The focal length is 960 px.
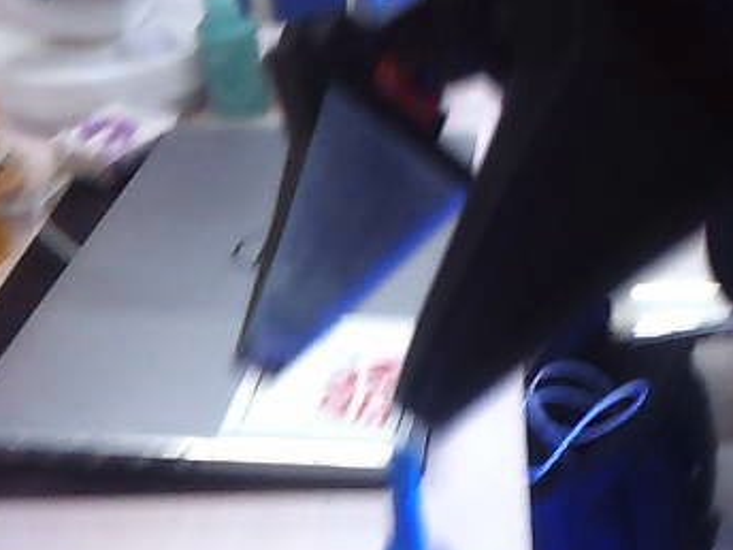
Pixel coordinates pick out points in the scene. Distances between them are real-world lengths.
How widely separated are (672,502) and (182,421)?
71.3 centimetres

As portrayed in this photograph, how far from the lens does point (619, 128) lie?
150mm

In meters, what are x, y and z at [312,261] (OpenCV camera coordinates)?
(-0.012, -0.003, 0.224)

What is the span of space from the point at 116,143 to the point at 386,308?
0.894ft

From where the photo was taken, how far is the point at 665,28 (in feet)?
0.481

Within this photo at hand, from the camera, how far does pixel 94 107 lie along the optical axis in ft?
2.474

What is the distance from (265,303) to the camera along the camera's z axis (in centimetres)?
21.9

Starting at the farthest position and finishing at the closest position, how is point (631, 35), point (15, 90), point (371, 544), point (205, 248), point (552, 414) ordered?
point (552, 414)
point (15, 90)
point (205, 248)
point (371, 544)
point (631, 35)

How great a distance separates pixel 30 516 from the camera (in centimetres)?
47.2

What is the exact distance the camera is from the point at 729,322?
3.442 feet

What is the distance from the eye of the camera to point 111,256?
597 mm

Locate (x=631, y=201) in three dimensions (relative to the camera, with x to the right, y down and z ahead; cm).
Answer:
(4.3, -1.2, 15.3)

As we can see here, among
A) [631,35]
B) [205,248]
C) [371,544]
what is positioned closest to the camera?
[631,35]

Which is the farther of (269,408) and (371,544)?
(269,408)

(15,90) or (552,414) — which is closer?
(15,90)

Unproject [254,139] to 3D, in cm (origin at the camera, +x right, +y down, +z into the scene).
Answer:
(-7.8, -9.6, 70.3)

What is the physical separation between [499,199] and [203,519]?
0.348 meters

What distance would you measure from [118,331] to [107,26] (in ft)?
1.091

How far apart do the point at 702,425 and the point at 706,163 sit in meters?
0.963

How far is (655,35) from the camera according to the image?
14.7 centimetres

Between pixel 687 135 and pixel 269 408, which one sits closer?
pixel 687 135

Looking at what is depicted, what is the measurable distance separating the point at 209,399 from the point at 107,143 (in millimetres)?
283

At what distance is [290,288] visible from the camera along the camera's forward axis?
222 millimetres
